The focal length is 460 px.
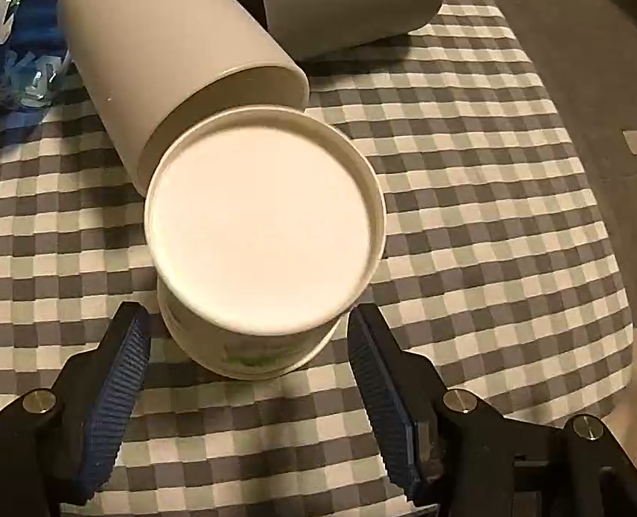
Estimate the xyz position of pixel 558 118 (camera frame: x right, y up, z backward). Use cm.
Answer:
(14.0, 7.3, -22.9)

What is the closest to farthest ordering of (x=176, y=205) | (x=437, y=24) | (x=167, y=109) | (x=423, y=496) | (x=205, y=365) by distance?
(x=423, y=496)
(x=176, y=205)
(x=167, y=109)
(x=205, y=365)
(x=437, y=24)

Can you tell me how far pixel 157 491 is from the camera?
0.143 m

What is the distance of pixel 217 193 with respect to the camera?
0.099 m

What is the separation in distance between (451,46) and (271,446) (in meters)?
0.220

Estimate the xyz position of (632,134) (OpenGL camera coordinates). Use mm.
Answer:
(837, 279, -965)

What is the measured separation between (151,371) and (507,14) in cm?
122.5

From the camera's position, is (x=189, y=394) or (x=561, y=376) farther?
(x=561, y=376)

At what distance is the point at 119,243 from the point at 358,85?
0.133 m

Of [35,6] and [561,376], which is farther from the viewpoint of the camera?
[561,376]

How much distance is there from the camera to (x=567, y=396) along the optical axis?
0.180 metres

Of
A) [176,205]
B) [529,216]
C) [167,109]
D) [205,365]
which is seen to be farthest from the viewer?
[529,216]

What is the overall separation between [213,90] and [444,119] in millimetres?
131

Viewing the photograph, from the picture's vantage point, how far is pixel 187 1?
0.432 feet

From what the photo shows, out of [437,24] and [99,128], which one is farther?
[437,24]

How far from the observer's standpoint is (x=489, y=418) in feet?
0.264

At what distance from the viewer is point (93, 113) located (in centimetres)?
18.4

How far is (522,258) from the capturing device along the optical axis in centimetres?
19.7

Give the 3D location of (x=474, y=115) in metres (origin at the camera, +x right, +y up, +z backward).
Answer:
(0.082, 0.070, -0.219)

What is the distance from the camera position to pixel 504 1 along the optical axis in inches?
40.71

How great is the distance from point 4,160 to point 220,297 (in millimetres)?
151

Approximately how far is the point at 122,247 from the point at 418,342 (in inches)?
4.80

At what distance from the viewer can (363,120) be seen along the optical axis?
20.6 centimetres
